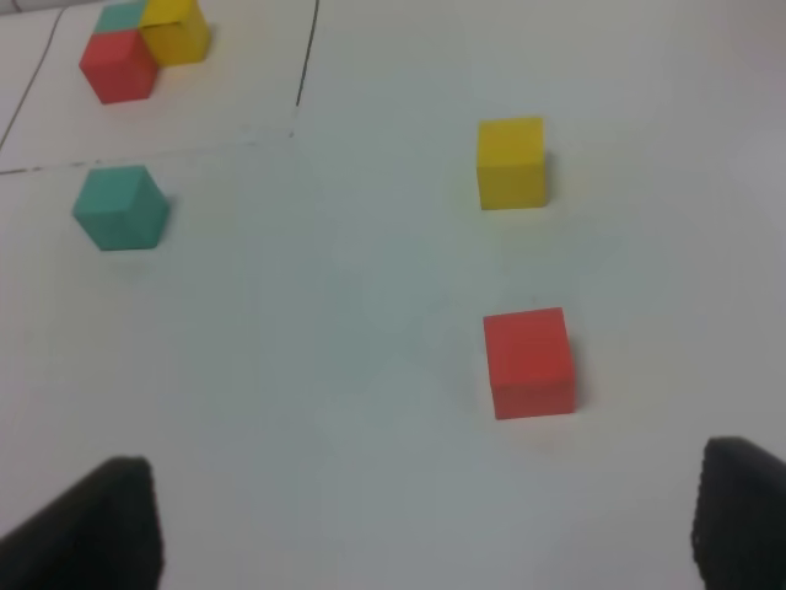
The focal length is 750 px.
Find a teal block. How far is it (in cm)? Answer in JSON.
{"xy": [120, 208], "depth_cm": 48.3}
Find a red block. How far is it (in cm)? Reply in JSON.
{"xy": [528, 349], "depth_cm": 36.8}
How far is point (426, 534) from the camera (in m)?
0.362
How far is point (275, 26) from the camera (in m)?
0.650
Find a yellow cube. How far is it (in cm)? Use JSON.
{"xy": [511, 154], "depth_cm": 44.8}
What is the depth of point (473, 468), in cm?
37.8
